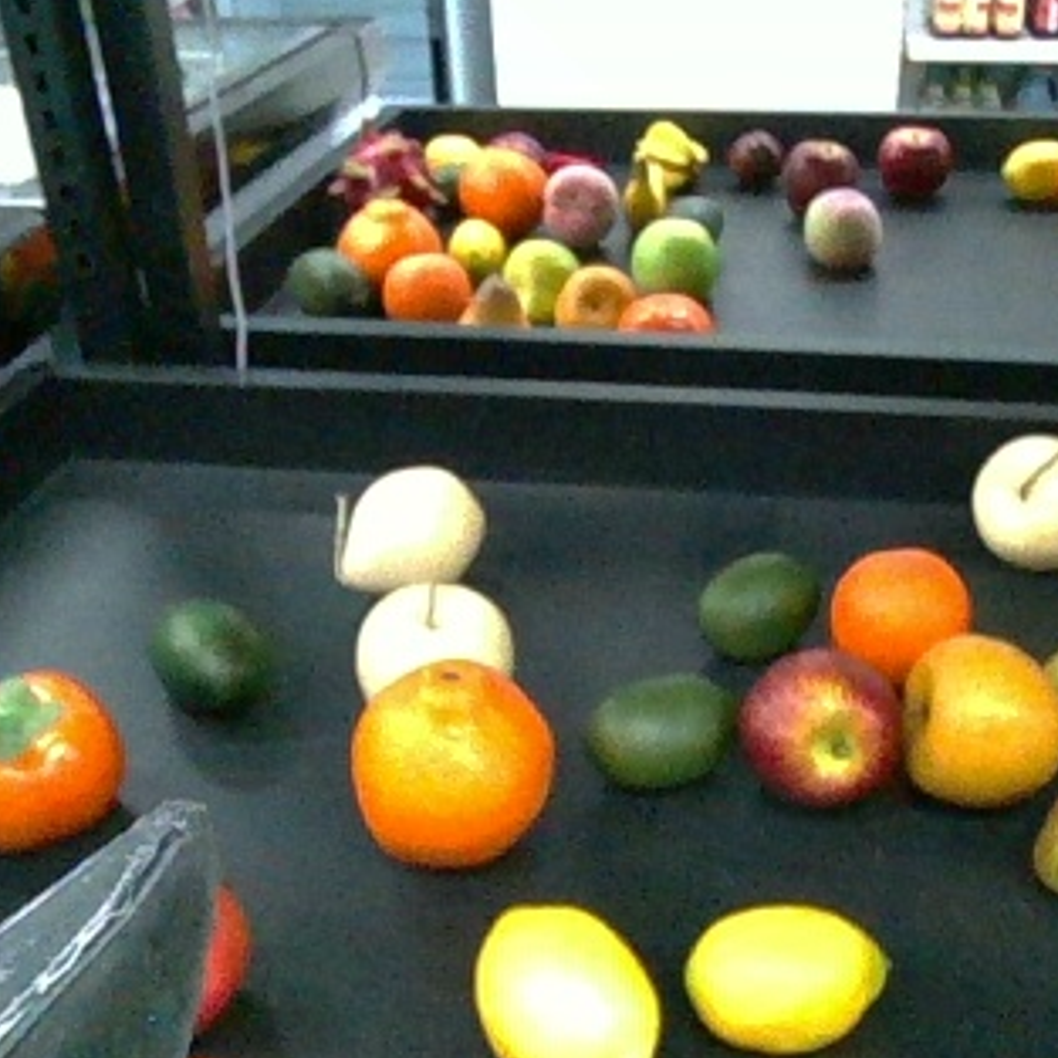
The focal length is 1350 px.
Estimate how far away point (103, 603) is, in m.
0.858
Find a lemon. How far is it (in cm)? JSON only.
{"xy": [782, 975], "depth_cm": 54.8}
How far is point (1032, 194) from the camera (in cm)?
177.3
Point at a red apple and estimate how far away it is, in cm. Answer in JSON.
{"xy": [819, 714], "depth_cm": 66.1}
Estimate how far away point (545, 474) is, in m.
0.995
